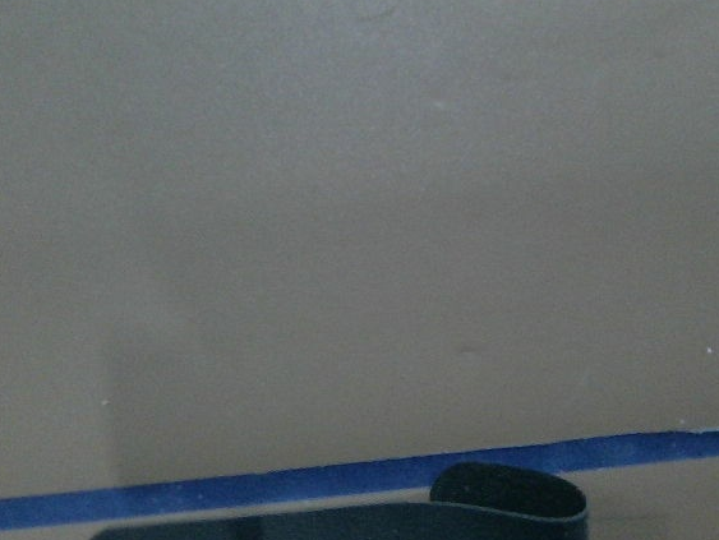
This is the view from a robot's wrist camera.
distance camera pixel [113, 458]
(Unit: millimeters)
182 millimeters
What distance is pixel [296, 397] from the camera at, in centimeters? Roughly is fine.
18 centimeters
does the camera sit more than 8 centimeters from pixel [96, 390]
yes
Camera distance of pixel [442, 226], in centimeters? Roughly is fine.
17 centimeters
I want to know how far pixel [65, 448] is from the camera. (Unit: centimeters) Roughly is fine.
18 centimeters
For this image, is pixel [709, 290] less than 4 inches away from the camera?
no
